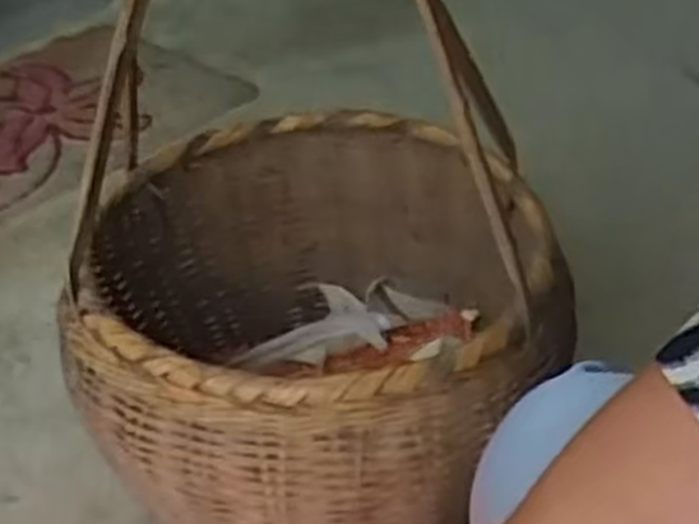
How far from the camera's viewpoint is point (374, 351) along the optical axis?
981 millimetres

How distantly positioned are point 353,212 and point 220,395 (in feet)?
1.361

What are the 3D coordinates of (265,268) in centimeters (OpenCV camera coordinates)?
(-9.0, 0.6, 104.7)

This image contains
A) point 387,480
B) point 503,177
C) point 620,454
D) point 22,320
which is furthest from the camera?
point 22,320

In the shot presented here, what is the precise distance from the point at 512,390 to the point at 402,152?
0.343 metres

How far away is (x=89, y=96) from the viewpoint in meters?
1.697

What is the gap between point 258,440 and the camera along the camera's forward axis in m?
0.656

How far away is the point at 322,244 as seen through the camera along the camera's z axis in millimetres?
1054

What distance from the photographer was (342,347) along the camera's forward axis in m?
0.974

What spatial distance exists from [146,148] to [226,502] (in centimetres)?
107.5

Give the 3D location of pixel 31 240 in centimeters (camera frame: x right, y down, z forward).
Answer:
(-44.4, -3.0, 135.3)

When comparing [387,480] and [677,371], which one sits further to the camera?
[387,480]

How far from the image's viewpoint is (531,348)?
27.49 inches

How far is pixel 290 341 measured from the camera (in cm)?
96.0

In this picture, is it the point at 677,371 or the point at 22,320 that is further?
the point at 22,320

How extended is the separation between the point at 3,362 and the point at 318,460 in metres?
0.627

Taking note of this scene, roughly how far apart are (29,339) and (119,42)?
60.3 centimetres

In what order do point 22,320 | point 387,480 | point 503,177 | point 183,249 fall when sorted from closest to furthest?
point 387,480 < point 503,177 < point 183,249 < point 22,320

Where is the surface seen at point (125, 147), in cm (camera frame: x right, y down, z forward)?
(-19.8, -10.1, 85.2)

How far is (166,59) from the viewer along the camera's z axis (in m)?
1.800

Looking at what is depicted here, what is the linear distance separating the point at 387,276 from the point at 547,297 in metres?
0.308

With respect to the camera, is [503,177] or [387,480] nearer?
[387,480]

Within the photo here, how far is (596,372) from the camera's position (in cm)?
42.9
